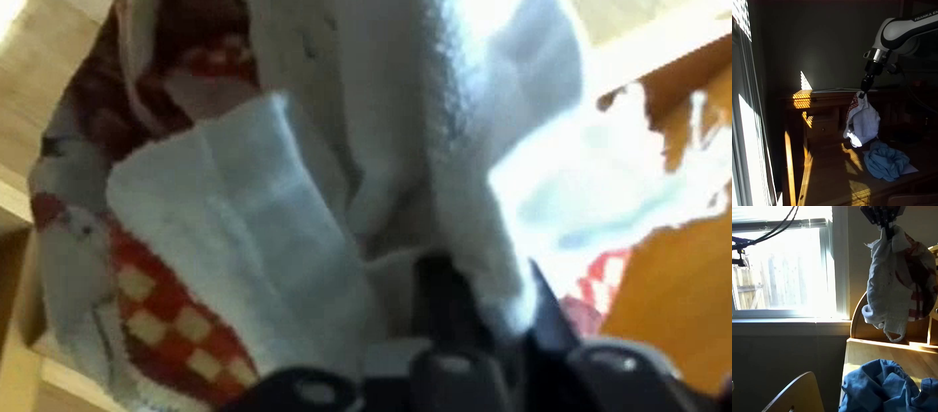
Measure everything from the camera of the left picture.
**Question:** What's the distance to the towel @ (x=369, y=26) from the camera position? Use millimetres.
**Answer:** 155 millimetres

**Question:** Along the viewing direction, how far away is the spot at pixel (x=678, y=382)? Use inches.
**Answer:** 5.1 inches

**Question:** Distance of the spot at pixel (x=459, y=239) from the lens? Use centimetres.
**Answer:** 15.5 centimetres

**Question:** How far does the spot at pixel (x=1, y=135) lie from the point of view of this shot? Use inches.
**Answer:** 24.6 inches

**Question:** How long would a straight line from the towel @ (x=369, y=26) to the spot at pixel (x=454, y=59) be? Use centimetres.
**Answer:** 1.5 centimetres

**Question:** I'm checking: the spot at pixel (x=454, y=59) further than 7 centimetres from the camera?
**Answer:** yep

